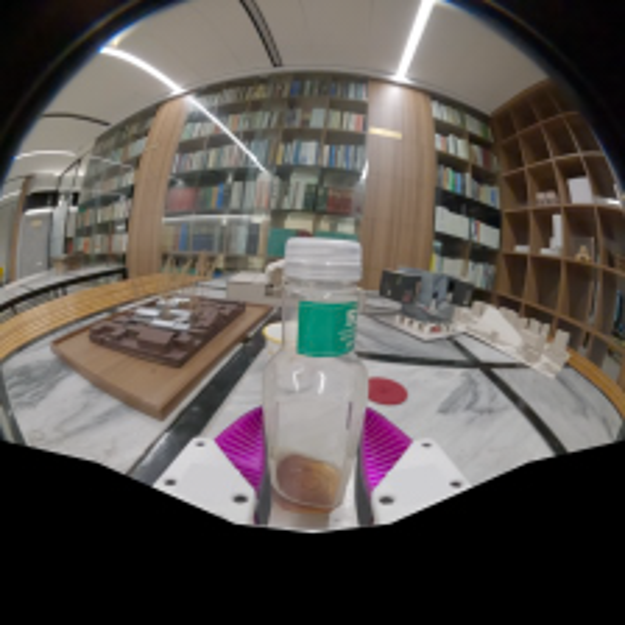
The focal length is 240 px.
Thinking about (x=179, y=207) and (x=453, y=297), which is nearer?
(x=453, y=297)

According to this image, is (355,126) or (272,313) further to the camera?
(355,126)

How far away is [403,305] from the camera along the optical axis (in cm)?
86.4

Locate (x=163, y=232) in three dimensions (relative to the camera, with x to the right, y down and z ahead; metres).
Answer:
(-1.786, -0.940, 2.400)

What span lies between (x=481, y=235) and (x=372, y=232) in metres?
1.280

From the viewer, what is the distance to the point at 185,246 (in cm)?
242.3

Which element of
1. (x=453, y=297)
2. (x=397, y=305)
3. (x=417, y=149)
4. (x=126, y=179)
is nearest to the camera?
(x=453, y=297)

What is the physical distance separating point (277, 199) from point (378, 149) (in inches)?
45.90

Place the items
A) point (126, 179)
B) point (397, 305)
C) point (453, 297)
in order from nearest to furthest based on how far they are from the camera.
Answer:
point (453, 297)
point (397, 305)
point (126, 179)

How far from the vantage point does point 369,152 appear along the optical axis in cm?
202.6

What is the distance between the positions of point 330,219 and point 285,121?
1253 millimetres

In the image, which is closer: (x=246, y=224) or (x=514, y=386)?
(x=514, y=386)

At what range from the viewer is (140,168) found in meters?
2.223

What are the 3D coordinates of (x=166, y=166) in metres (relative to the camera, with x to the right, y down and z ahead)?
(-1.835, -1.820, 2.200)

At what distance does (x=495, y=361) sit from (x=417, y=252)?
1870mm

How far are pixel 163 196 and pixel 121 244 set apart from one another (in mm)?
990

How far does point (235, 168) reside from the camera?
2.186 metres

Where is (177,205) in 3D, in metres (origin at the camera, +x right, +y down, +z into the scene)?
(-1.578, -1.240, 2.315)

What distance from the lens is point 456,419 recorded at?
31.9 centimetres

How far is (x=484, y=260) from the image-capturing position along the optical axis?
2.435m

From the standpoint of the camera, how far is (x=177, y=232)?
94.11 inches

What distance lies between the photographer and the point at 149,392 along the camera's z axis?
0.923ft

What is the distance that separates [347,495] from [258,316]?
0.592 metres
